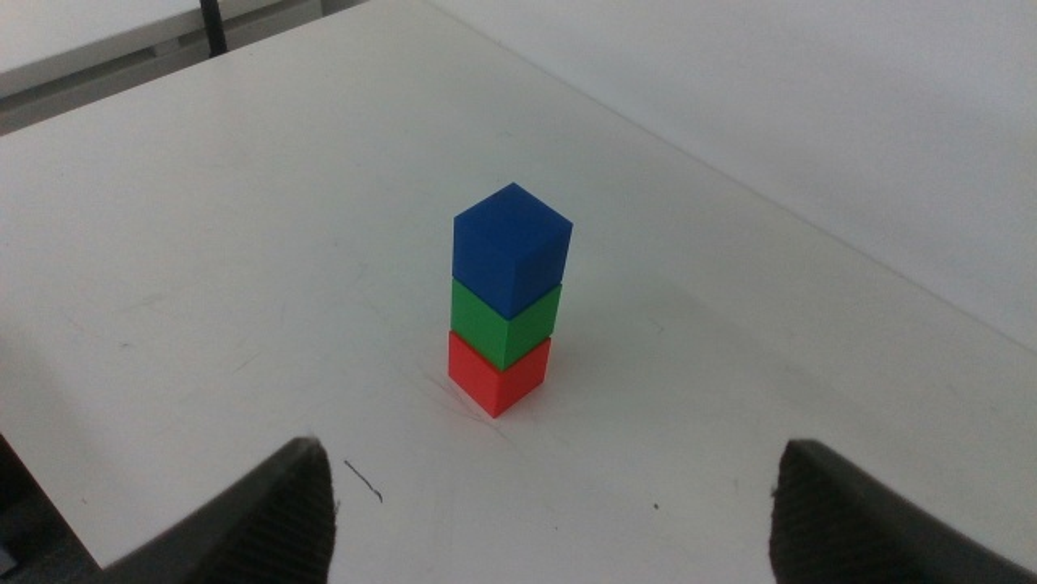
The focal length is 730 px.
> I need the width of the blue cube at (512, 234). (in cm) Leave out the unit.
7
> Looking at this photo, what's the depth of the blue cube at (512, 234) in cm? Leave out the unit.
42
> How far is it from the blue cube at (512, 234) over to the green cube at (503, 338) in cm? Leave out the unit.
7
